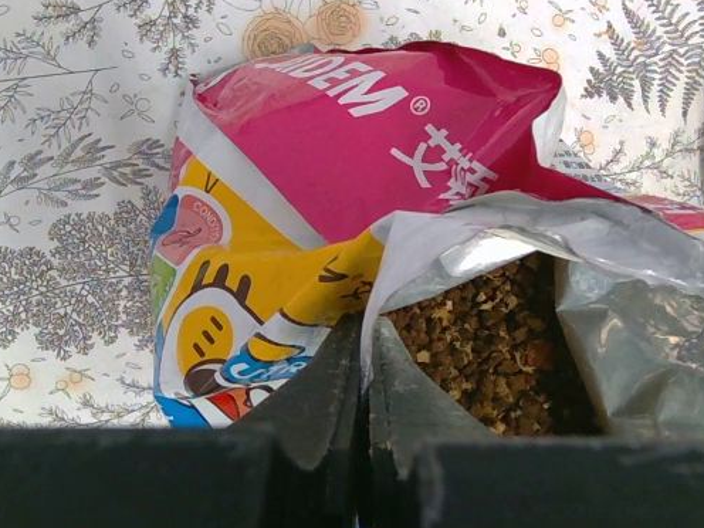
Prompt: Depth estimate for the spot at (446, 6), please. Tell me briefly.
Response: The range from the camera to the spot at (446, 6) is 379 millimeters.

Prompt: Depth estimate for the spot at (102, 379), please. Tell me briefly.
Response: The range from the camera to the spot at (102, 379) is 369 millimeters.

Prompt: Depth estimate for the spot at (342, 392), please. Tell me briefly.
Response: The range from the camera to the spot at (342, 392) is 95 millimeters.

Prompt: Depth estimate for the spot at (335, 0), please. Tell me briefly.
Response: The range from the camera to the spot at (335, 0) is 367 millimeters.

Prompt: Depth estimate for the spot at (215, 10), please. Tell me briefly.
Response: The range from the camera to the spot at (215, 10) is 355 millimeters.

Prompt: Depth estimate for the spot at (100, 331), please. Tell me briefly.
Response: The range from the camera to the spot at (100, 331) is 366 millimeters.

